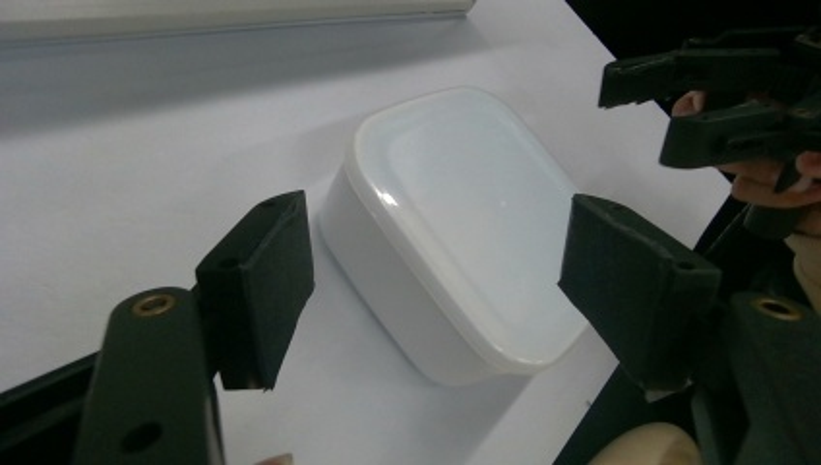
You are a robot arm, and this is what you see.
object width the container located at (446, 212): 12cm
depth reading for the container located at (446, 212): 17cm
